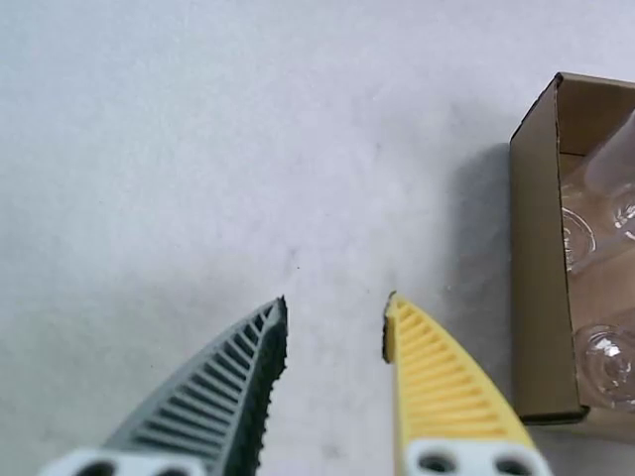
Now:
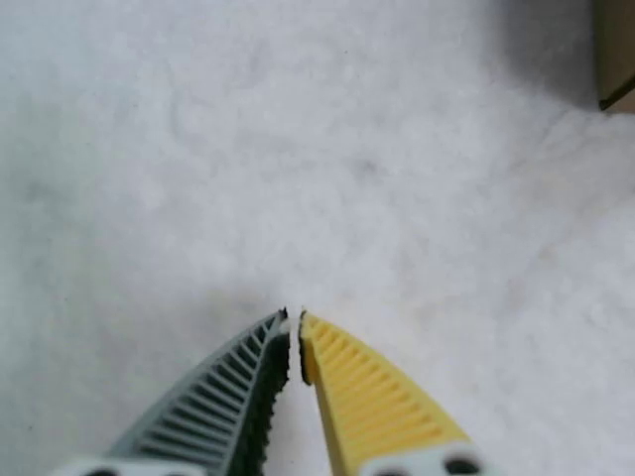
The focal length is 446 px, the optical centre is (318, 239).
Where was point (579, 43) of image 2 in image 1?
[499, 349]
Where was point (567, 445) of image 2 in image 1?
out of view
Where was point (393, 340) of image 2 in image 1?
out of view
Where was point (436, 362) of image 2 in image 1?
out of view
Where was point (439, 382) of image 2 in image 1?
out of view
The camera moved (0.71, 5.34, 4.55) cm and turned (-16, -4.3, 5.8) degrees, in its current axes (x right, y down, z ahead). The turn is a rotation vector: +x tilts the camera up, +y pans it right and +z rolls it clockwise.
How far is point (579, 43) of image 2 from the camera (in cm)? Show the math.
In image 1: (499, 349)
Lens distortion: small
With the camera's turn undone = (499, 349) rotated by (16, 4.3, -5.8) degrees = (539, 203)
Parallax in y = 203 − 43 = 160 px
Pixels from centre = 203 − 239 = -36 px
Depth = (focal length × move down − pixels from centre × move ahead) ÷ parallax = (446 × 5.34 − (-36) × 4.55) ÷ 160 = (2381.64 − (-163.8)) ÷ 160 = 2545.44 ÷ 160 = 15.9 cm
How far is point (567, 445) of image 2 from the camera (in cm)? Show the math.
In image 1: out of view, so can't triangulate
Depth by eye ≈ 13.4 cm
